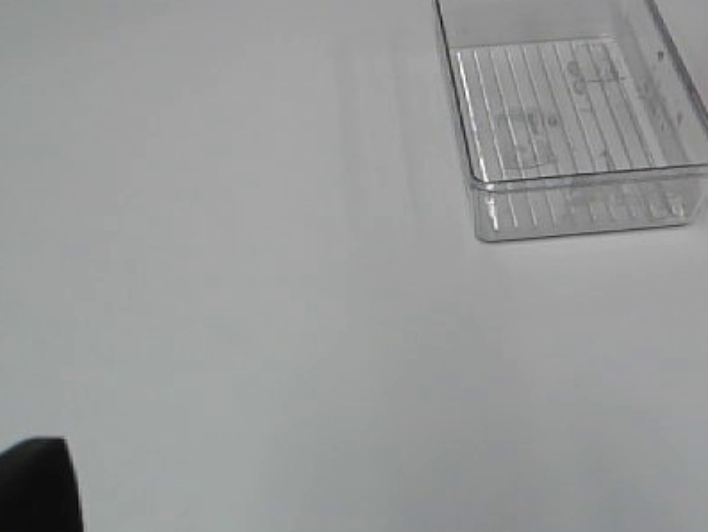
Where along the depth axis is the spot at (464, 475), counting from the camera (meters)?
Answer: Somewhere near 0.386 meters.
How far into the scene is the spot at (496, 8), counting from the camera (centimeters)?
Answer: Roughly 57.1 centimeters from the viewpoint.
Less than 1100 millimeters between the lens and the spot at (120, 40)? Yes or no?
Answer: Yes
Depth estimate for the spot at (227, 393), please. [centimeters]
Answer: 42.3 centimeters.
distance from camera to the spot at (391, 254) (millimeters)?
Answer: I'd say 473 millimeters.
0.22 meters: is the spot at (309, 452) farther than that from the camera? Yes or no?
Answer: Yes
